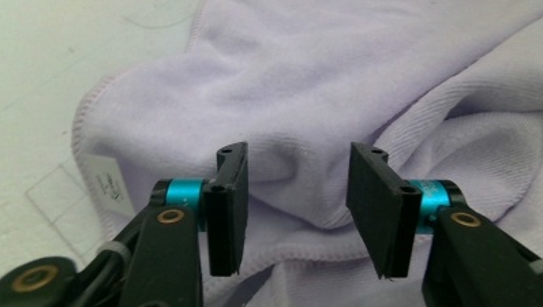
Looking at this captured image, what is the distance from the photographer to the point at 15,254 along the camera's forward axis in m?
0.134

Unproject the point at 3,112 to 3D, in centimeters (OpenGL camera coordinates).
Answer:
(-15.6, 2.4, -17.0)

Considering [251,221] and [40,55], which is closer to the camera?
[251,221]

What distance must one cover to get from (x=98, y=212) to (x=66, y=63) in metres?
0.112

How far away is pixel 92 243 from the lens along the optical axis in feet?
0.441

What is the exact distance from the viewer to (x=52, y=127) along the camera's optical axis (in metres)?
0.166

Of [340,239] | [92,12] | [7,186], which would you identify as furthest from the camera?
[92,12]

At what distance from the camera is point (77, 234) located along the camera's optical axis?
0.455ft

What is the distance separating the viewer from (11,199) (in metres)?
0.146

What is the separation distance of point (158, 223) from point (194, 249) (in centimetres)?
1.3

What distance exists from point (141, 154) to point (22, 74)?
13.8 cm

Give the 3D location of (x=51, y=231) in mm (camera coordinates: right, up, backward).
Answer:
(-104, -37, -139)

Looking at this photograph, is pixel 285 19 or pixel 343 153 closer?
pixel 343 153

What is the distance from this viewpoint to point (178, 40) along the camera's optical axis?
0.200m

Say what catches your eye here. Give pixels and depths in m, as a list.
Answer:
- small white care label [109,184]: 0.122 m

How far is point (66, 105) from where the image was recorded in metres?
0.173

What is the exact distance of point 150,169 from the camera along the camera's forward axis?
4.52 inches

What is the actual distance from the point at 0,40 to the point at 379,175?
10.03 inches
